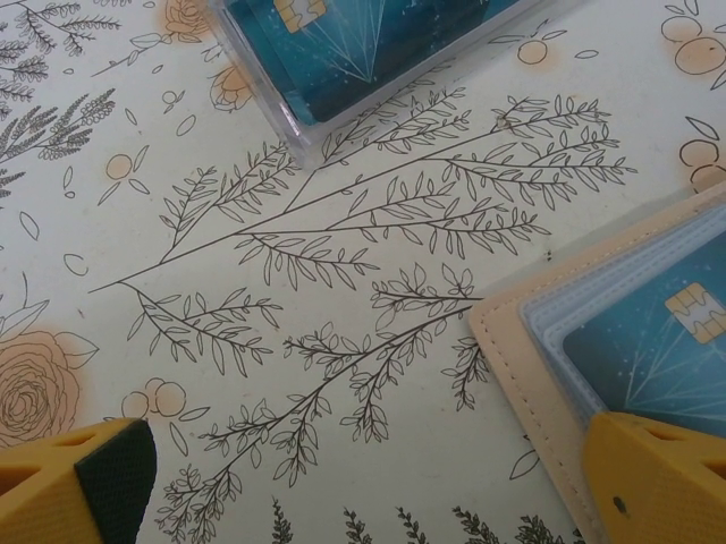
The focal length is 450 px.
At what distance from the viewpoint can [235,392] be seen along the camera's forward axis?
0.118m

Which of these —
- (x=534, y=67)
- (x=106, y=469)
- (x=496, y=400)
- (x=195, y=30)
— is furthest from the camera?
(x=195, y=30)

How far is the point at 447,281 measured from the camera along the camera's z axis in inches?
4.56

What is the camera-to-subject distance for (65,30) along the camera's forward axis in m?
0.166

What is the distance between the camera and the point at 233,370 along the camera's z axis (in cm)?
12.0

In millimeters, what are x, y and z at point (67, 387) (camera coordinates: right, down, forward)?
(-84, 33, 127)

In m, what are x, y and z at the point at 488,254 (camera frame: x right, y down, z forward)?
(0.034, -0.005, 0.116)

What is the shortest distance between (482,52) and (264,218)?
8.1 centimetres

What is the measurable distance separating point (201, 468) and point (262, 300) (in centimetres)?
4.6

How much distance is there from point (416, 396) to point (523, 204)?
0.057 metres

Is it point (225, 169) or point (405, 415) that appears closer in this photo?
point (405, 415)

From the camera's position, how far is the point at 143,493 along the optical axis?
9.1 cm

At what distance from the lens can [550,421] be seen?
0.103m

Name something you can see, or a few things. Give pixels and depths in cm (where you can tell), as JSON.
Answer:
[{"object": "clear tray", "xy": [268, 101]}, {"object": "teal card", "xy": [374, 47], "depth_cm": 11.8}, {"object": "flowered table cloth", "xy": [340, 283], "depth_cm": 12.1}]

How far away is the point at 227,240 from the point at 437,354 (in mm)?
68

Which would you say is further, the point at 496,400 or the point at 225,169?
the point at 225,169

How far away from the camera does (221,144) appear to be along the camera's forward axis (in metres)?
0.140

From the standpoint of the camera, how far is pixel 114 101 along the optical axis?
0.500ft
